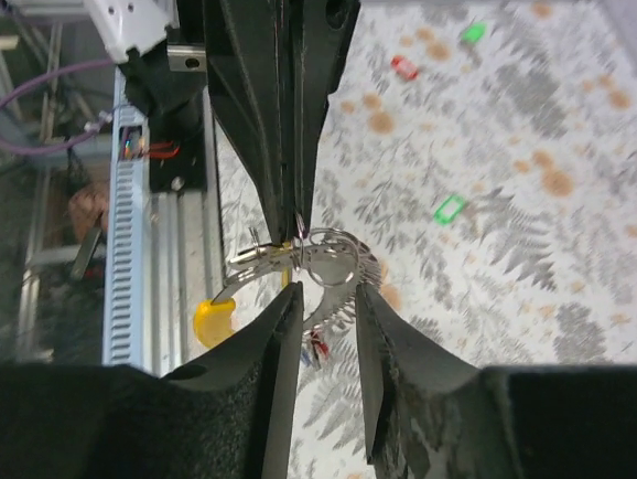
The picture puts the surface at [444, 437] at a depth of 4.5 centimeters.
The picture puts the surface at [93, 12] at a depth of 41.7 centimeters.
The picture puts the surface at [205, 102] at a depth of 60.1 centimeters.
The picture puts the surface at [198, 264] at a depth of 51.4 centimeters.
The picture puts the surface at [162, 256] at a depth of 51.4 centimeters.
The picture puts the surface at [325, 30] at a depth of 14.3 centimeters.
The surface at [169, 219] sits 53.4 centimeters from the camera.
